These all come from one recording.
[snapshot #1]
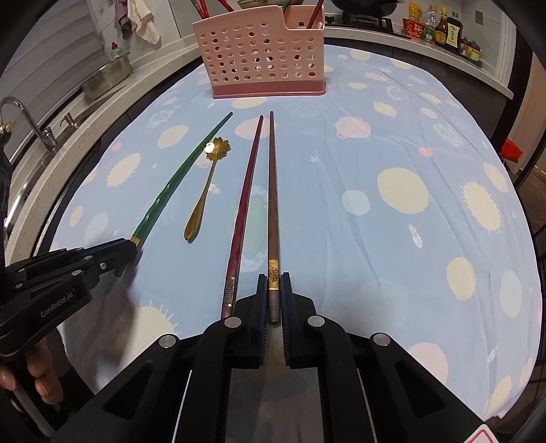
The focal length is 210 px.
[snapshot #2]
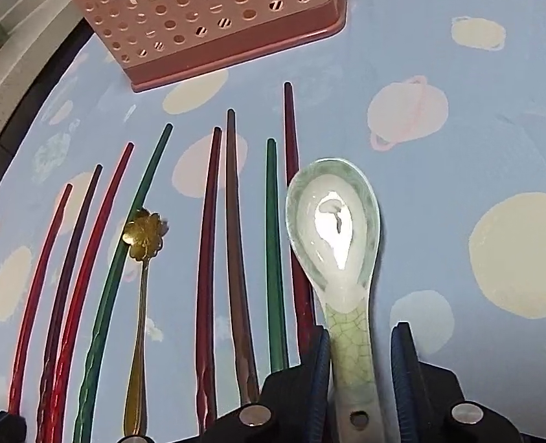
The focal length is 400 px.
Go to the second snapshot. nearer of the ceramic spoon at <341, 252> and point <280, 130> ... ceramic spoon at <341, 252>
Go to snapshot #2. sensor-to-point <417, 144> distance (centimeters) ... 17.5
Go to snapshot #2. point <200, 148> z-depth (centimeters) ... 23.6
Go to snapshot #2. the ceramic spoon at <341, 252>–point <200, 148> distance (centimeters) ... 12.3
